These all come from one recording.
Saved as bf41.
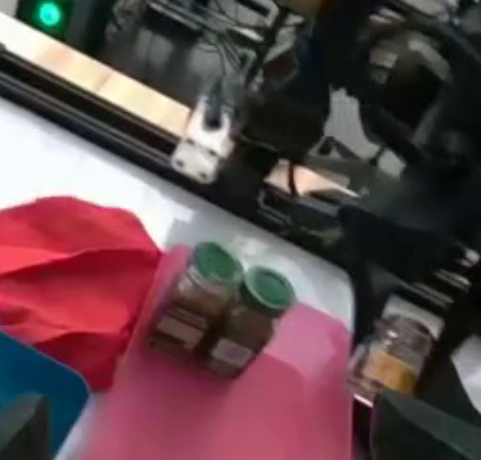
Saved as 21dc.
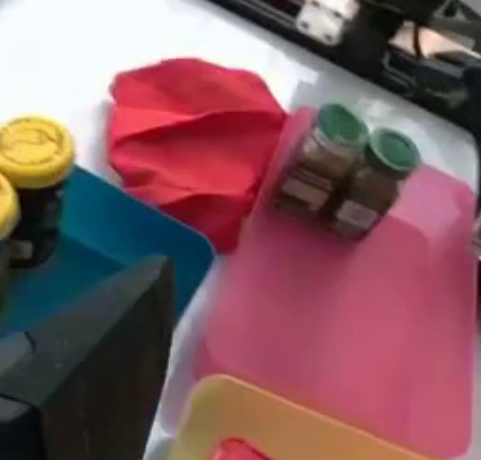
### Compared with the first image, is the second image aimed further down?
Yes.

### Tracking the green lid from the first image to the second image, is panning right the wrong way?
No.

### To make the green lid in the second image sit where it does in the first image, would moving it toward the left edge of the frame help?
Yes.

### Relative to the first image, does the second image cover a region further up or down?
Down.

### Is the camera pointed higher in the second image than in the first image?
No.

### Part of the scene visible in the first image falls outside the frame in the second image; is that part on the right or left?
Right.

